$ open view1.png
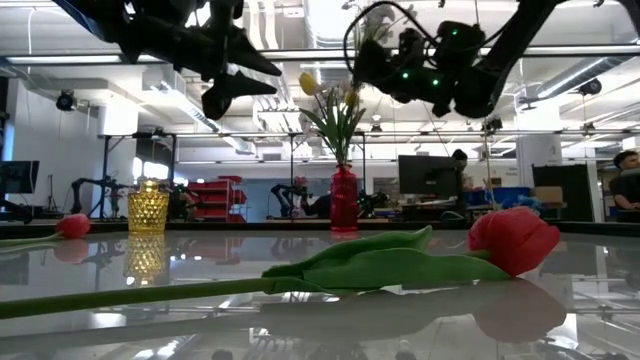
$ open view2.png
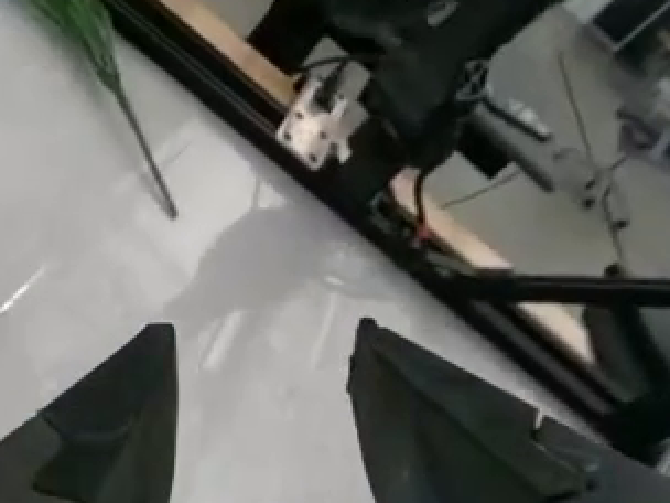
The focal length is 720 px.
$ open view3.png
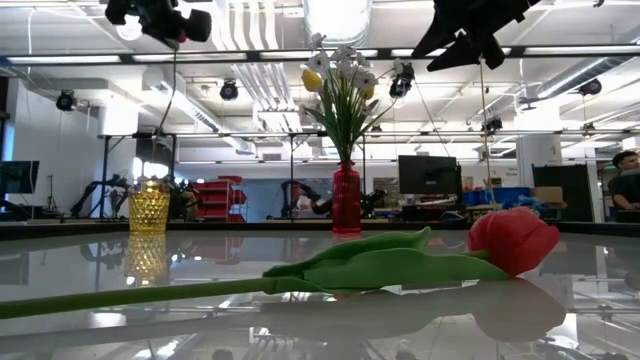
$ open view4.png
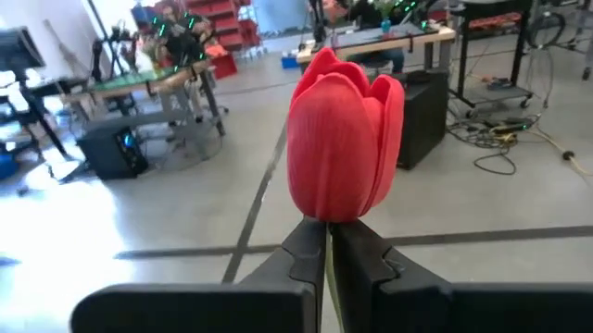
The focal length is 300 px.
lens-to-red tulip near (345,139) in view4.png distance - 80mm
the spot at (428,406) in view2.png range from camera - 82mm
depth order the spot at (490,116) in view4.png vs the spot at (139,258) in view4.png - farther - The spot at (490,116) in view4.png
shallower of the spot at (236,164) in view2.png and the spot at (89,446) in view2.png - The spot at (89,446) in view2.png
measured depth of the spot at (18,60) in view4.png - 2872mm
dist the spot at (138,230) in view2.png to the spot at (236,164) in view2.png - 159mm
